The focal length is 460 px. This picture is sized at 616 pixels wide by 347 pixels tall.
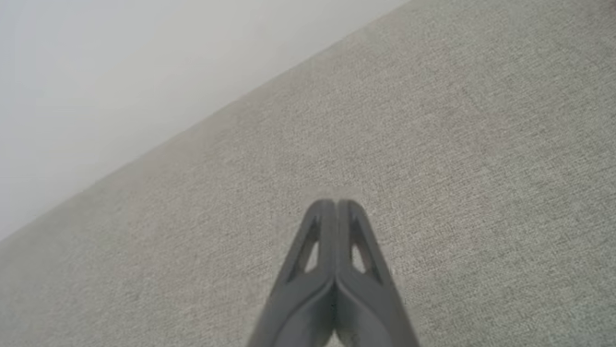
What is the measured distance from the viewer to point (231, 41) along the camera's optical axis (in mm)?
576

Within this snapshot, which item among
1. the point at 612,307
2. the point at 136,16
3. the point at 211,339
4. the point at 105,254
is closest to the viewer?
the point at 612,307

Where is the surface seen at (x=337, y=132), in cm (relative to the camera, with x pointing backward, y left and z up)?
(-29.1, -1.9, 2.6)

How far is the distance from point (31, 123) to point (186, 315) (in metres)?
0.503

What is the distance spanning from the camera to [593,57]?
0.714 ft

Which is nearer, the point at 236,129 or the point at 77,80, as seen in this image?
the point at 236,129

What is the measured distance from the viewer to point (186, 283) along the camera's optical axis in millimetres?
272

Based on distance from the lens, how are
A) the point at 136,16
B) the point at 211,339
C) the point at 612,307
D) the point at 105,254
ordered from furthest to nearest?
1. the point at 136,16
2. the point at 105,254
3. the point at 211,339
4. the point at 612,307

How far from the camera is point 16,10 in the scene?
0.542 metres

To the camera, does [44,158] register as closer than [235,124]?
No

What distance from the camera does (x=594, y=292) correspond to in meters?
0.153

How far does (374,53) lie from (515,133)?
0.504 feet

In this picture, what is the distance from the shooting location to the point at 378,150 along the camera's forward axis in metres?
0.255

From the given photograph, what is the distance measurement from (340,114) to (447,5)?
127 mm

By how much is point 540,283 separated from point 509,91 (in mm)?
109

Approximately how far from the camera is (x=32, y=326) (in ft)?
1.152

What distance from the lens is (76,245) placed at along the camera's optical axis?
1.324 feet

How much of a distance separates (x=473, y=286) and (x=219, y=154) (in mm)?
234

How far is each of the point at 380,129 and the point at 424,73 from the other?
2.03 inches

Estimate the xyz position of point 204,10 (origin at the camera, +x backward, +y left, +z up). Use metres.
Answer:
(-0.553, 0.128, 0.201)

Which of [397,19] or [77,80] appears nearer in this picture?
[397,19]

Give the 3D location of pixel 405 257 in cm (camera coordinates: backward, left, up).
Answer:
(-20.2, -4.3, -3.7)

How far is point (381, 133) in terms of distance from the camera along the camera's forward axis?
26.5 cm
